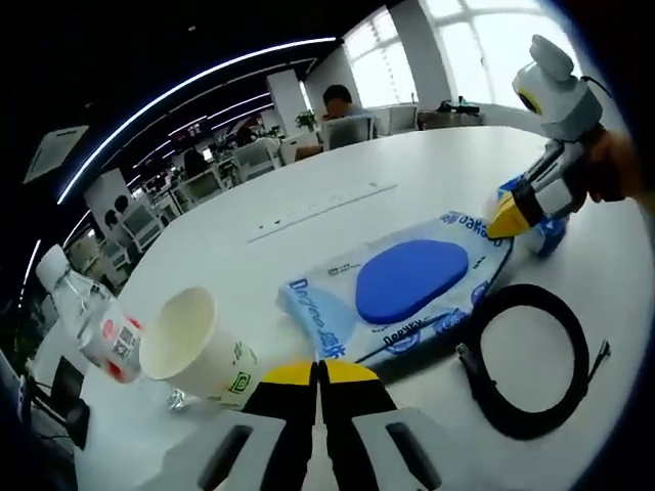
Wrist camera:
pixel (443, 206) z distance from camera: 292 mm
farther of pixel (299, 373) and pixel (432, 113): pixel (432, 113)
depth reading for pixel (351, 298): 169 mm
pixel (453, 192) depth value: 317 mm
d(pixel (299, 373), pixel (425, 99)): 3298 mm
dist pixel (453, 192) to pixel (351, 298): 289 mm
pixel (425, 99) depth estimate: 2132 mm
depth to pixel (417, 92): 2177 mm
